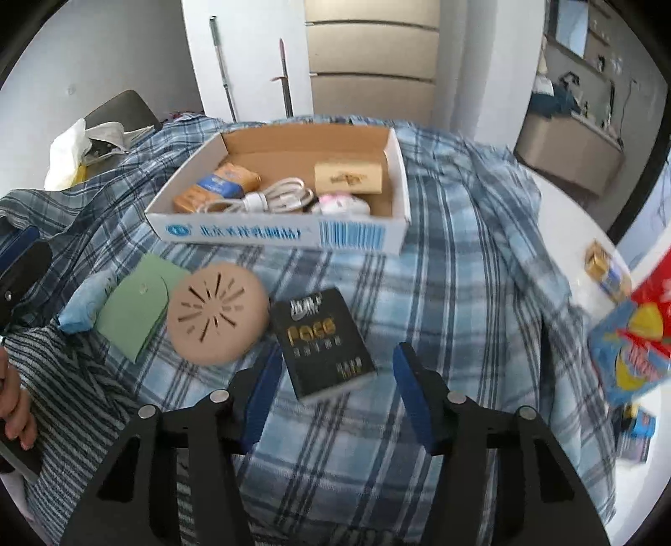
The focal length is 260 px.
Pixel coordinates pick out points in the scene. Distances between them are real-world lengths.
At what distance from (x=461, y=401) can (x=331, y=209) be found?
173mm

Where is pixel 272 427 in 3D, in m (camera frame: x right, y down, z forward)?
(-0.038, 0.089, 0.135)

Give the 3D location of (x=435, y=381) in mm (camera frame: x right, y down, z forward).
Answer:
(36, 35, 81)

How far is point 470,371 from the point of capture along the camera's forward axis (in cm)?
14.8

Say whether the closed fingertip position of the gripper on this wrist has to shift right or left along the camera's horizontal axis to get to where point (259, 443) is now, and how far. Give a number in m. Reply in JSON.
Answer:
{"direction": "left", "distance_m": 0.047}

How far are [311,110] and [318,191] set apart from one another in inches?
61.23

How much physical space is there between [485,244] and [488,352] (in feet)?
0.349

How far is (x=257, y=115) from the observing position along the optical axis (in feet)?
4.729

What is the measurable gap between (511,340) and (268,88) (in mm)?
1778

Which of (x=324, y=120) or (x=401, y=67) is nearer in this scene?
(x=324, y=120)

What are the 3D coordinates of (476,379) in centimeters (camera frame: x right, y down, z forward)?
(9.4, 6.6, 14.4)

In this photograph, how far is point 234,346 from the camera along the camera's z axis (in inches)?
5.93

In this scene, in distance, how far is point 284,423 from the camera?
0.137m

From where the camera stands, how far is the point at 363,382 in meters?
0.138

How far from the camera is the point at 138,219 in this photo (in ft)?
0.839

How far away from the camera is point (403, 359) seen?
96 millimetres

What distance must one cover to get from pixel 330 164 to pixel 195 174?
184 mm

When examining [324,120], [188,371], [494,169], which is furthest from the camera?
[324,120]

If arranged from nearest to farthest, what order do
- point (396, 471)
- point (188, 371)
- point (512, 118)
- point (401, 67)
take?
point (396, 471) → point (188, 371) → point (401, 67) → point (512, 118)

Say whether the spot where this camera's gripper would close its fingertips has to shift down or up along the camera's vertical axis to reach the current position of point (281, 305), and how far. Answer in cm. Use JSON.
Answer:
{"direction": "up", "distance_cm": 2.1}

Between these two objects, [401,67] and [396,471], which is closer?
[396,471]

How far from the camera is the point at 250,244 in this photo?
0.218 meters

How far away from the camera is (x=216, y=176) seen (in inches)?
10.10

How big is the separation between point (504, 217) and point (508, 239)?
0.023m

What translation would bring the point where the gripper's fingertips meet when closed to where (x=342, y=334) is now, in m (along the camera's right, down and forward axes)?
(0.004, -0.005, 0.020)

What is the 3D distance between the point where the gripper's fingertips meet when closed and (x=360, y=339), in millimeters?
23

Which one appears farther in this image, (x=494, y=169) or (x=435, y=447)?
(x=494, y=169)
